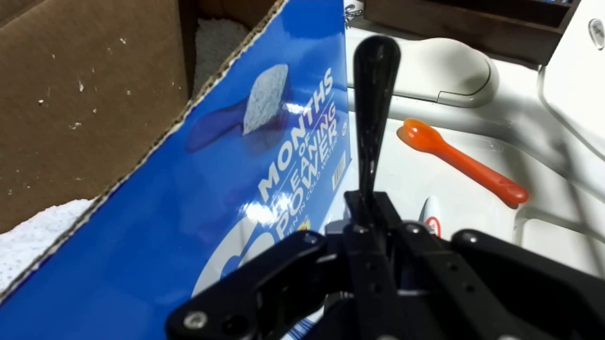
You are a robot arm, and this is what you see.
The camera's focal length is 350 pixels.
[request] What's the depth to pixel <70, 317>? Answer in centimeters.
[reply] 11.5 cm
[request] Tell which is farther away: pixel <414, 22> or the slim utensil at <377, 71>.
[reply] pixel <414, 22>
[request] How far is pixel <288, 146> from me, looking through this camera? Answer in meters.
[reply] 0.235 m
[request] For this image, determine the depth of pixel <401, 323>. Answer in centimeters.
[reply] 7.5 cm
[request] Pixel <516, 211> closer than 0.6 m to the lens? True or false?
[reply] true
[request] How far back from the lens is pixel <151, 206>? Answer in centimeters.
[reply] 13.4 cm
